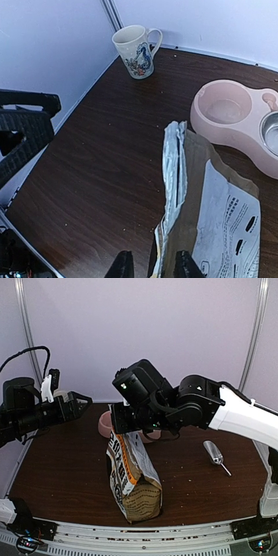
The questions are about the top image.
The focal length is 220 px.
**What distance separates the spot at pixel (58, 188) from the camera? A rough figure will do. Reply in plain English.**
Measured from the camera, the spot at pixel (58, 188) is 0.52 m away.

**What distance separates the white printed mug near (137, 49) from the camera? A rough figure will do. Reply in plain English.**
Measured from the camera, the white printed mug near (137, 49) is 0.54 m away.

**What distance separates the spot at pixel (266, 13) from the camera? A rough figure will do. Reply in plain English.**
Measured from the camera, the spot at pixel (266, 13) is 0.43 m away.

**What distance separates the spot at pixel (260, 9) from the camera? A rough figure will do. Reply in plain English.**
Measured from the camera, the spot at pixel (260, 9) is 0.43 m away.

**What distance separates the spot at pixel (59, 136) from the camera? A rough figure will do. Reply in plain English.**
Measured from the camera, the spot at pixel (59, 136) is 0.61 m away.

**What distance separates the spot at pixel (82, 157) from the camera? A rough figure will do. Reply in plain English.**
Measured from the camera, the spot at pixel (82, 157) is 0.55 m away.

